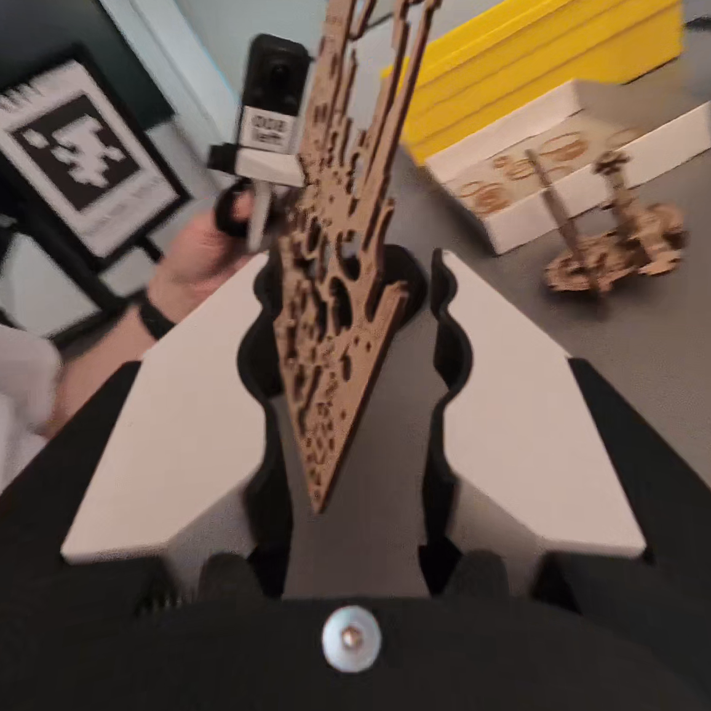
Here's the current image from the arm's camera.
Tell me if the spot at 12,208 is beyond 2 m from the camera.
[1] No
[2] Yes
[1] No
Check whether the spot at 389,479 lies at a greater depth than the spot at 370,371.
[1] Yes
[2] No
[1] Yes
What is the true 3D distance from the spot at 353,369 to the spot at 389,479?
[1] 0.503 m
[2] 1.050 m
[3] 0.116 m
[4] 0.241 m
[3] 0.116 m
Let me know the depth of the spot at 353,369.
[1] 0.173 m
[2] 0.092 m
[1] 0.173 m
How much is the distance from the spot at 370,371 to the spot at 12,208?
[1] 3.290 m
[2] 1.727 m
[2] 1.727 m
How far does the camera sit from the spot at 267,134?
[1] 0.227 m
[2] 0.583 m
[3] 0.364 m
[3] 0.364 m
